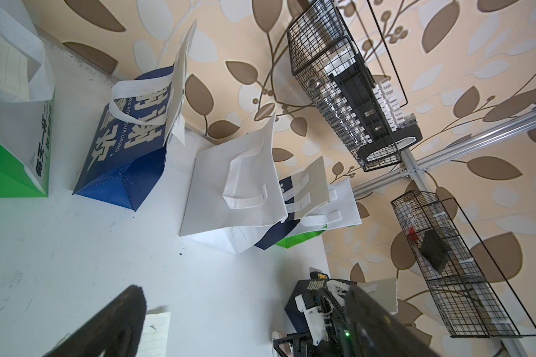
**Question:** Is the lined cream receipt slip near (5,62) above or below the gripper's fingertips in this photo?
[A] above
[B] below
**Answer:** A

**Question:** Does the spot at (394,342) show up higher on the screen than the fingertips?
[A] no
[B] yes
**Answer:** A

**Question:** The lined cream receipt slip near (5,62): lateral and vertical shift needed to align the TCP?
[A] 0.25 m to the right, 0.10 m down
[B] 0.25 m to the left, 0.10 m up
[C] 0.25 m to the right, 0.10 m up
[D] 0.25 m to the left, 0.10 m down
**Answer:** B

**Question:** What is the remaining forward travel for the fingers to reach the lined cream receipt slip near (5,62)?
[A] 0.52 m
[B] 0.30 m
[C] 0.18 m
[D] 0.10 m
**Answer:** C

